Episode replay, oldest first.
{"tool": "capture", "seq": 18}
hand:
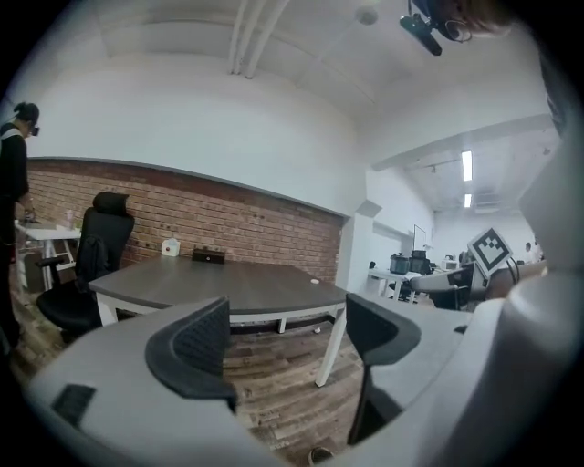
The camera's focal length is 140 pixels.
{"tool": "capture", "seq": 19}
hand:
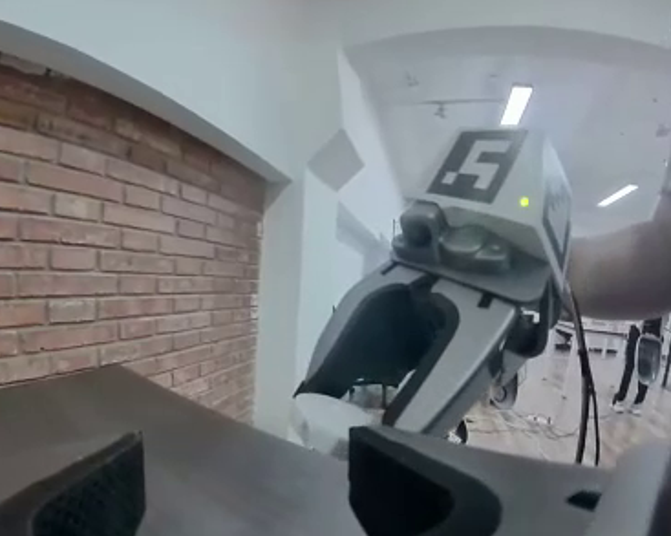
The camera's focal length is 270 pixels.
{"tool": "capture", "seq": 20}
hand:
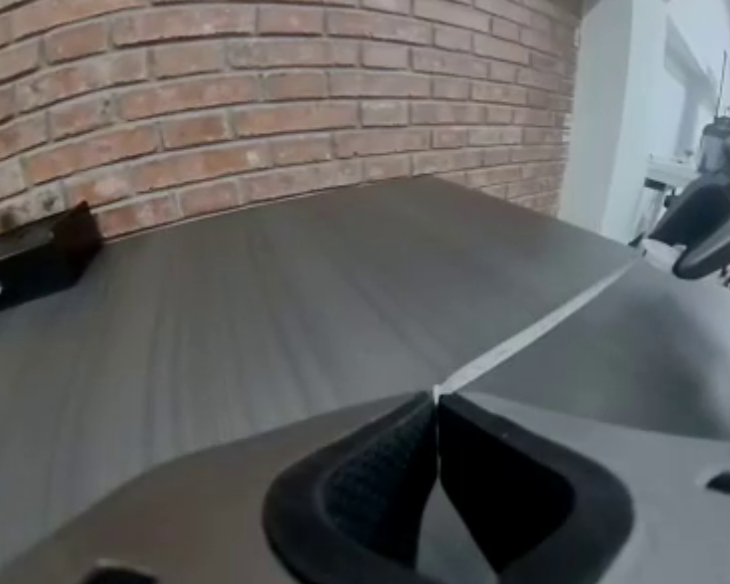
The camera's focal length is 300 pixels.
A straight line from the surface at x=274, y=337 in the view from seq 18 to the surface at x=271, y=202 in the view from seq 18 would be 1.41 m long.
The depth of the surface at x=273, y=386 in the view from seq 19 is 1.15 m.
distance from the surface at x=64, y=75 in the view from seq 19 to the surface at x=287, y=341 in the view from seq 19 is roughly 1.17 m
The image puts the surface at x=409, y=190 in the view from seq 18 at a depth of 2.87 m.
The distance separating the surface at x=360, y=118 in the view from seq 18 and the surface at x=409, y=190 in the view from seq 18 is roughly 2.30 m.
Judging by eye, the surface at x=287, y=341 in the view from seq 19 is 1.15 m from the camera.
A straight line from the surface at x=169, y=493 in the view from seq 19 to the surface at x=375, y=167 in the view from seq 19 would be 3.22 m long.
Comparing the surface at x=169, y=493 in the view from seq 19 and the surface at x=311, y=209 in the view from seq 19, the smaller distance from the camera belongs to the surface at x=169, y=493 in the view from seq 19.
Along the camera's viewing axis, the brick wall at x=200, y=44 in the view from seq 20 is 0.39 m out.
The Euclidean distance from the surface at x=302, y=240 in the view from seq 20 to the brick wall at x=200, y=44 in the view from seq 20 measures 0.38 m.
